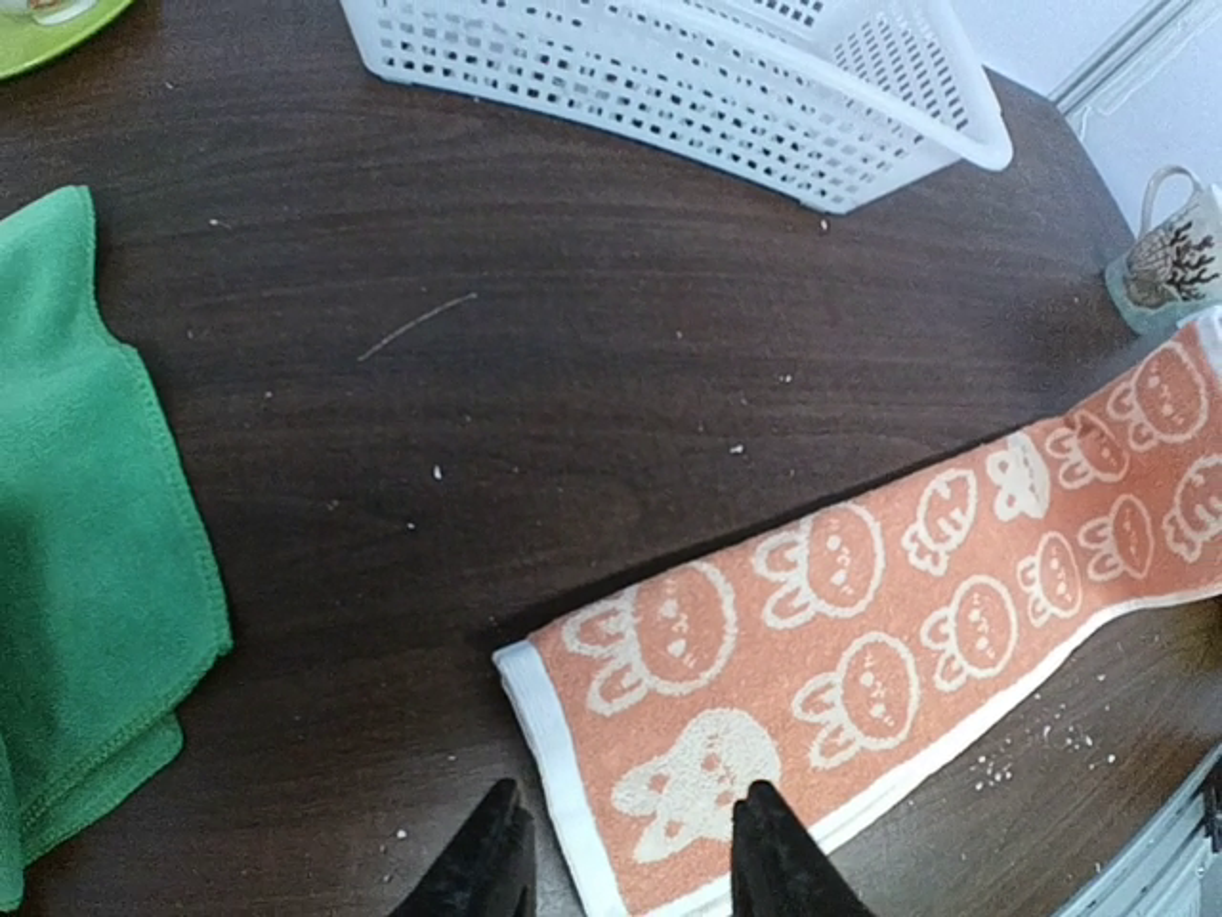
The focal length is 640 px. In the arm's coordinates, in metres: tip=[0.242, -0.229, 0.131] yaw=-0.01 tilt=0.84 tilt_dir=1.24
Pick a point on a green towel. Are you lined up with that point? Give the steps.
Green towel: at (111, 600)
Going straight down, the gripper lands at: (514, 754)
Offset right in the image ≈ -0.143 m
Offset up in the image ≈ 0.036 m
Image right, in the arm's axes = (cos(yaw), sin(yaw)) = (cos(-0.01), sin(-0.01)) = (1.000, -0.010)
Image up, in the arm's axes = (-sin(yaw), cos(yaw)) = (0.010, 1.000)
Move = offset right × image right + offset up × image up = -0.143 × (1.000, -0.010) + 0.036 × (0.010, 1.000) = (-0.143, 0.037) m
Goal = tip + move = (0.242, -0.229) + (-0.143, 0.037) = (0.099, -0.192) m
Distance to move = √((-0.143)² + 0.037²) = 0.148 m
Lined up (within 0.02 m)? 0.148 ≥ 0.02, so no
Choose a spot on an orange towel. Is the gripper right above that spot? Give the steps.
Orange towel: at (829, 658)
Going straight down, the gripper lands at: (514, 754)
Offset right in the image ≈ 0.122 m
Offset up in the image ≈ 0.034 m
Image right, in the arm's axes = (cos(yaw), sin(yaw)) = (cos(-0.01), sin(-0.01)) = (1.000, -0.010)
Image up, in the arm's axes = (-sin(yaw), cos(yaw)) = (0.010, 1.000)
Move = offset right × image right + offset up × image up = 0.122 × (1.000, -0.010) + 0.034 × (0.010, 1.000) = (0.122, 0.033) m
Goal = tip + move = (0.242, -0.229) + (0.122, 0.033) = (0.364, -0.196) m
Distance to move = √(0.122² + 0.033²) = 0.126 m
Lined up (within 0.02 m)? 0.126 ≥ 0.02, so no
